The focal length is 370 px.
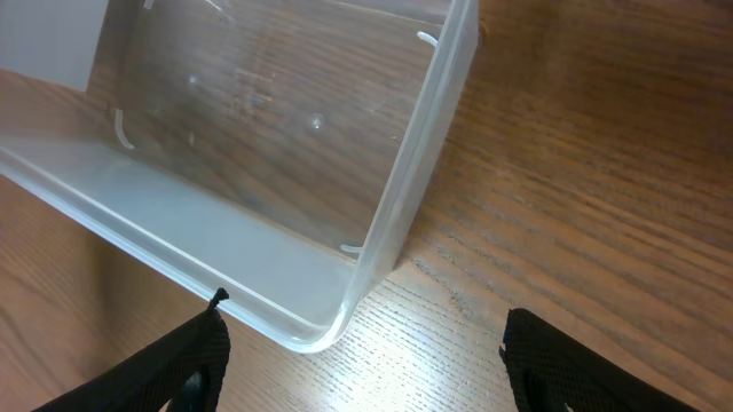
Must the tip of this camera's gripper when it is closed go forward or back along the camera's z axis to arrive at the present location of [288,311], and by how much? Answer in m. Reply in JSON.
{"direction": "forward", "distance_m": 0.075}

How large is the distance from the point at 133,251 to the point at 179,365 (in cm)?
13.9

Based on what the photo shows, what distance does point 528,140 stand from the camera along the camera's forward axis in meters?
0.21

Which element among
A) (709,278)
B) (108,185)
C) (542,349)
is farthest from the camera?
(108,185)

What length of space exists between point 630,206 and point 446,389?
14.6 cm

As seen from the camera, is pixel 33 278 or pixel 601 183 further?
pixel 33 278

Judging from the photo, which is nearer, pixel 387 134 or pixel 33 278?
pixel 387 134

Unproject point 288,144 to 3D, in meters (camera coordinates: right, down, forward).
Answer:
(-0.053, -0.042, 0.265)

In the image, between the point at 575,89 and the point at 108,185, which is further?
the point at 108,185

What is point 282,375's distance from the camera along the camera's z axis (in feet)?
0.88

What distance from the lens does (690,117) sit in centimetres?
18.1

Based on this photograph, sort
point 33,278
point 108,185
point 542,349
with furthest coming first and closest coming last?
point 33,278 → point 108,185 → point 542,349

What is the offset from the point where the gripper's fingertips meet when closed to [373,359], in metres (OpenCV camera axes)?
(0.007, 0.067, 0.147)

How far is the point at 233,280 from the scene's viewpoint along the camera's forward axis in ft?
0.61

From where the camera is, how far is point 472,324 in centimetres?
21.9

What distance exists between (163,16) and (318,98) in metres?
0.17

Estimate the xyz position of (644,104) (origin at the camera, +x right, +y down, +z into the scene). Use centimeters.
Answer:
(14.4, -5.1, 18.8)

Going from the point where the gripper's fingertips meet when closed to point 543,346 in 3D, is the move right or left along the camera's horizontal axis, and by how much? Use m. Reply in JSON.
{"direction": "right", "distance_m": 0.038}

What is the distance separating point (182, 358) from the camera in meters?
0.07

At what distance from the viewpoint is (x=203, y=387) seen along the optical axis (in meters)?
0.08

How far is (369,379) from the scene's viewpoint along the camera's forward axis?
0.798 ft

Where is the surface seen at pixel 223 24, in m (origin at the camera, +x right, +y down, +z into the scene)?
(-0.108, -0.139, 0.286)

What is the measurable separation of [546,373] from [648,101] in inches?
7.01

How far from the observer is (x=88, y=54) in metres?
0.32

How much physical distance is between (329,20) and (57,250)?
345mm

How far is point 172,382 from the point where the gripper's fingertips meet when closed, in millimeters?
44
